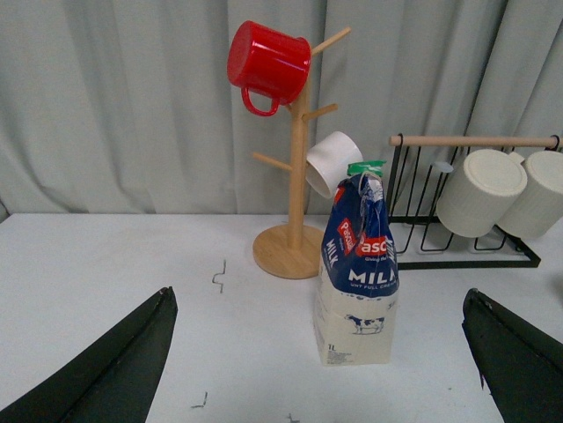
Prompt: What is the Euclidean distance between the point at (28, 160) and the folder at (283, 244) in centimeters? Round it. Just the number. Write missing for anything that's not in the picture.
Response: missing

Prompt: Can you see the milk? (yes/no)
Response: Yes

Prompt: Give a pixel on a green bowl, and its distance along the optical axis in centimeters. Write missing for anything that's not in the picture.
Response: missing

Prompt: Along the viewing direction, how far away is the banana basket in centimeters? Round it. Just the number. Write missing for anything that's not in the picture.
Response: missing

